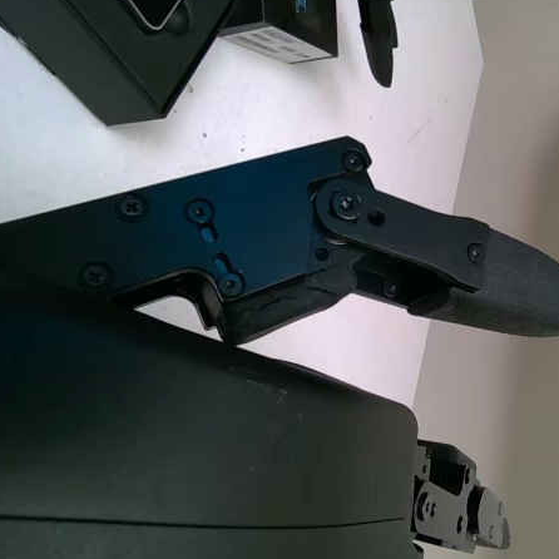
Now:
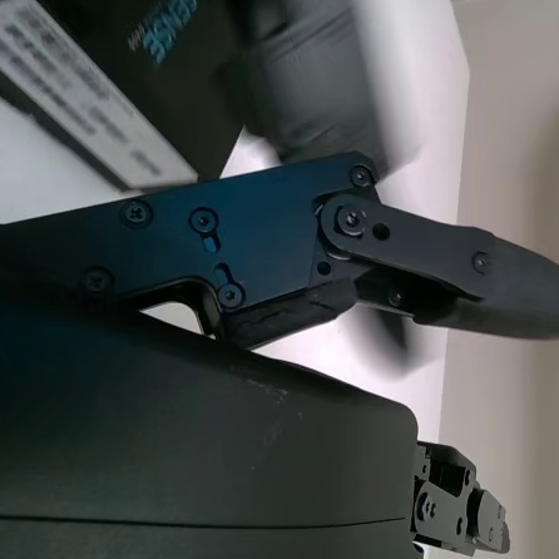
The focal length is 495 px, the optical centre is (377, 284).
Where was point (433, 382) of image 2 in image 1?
[414, 367]
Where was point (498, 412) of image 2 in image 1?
[475, 403]
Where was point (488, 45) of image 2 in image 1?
[507, 43]
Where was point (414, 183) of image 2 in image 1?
[410, 173]
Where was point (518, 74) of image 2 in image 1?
[533, 74]
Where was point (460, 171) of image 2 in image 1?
[465, 164]
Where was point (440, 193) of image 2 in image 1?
[439, 186]
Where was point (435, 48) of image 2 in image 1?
[451, 39]
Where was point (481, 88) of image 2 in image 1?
[496, 84]
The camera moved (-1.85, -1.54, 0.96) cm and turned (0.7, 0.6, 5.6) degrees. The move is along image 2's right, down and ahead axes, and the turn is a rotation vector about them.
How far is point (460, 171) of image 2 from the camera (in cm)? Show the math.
Same point in image 1: (465, 164)
Lens distortion: small
Without the rotation = (465, 164) rotated by (-0.7, -0.6, -5.6) degrees = (448, 163)
Disparity in x = 448 − 460 = -12 px
Pixels from centre = 448 − 377 = 71 px
Depth = (focal length × move right − pixels from centre × move ahead) ÷ disparity = (495 × (-1.85) − 71 × 0.96) ÷ (-12) = (-915.75 − 68.16) ÷ (-12) = -983.91 ÷ (-12) = 82.0 cm
